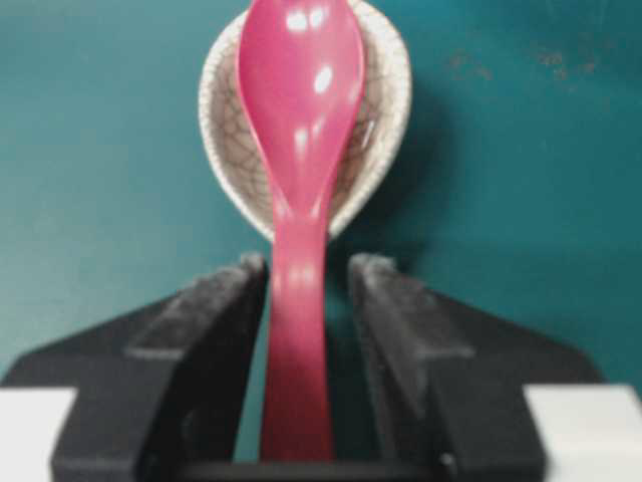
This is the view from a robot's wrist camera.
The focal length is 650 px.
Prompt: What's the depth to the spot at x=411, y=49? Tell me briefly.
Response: Approximately 237 mm.

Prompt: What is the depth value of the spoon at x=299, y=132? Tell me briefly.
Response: 195 mm or so.

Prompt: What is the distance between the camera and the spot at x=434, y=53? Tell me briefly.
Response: Depth: 235 mm.

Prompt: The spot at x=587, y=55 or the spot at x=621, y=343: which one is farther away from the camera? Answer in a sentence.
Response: I think the spot at x=587, y=55.

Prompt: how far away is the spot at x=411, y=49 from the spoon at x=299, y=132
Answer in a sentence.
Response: I'd say 69 mm.

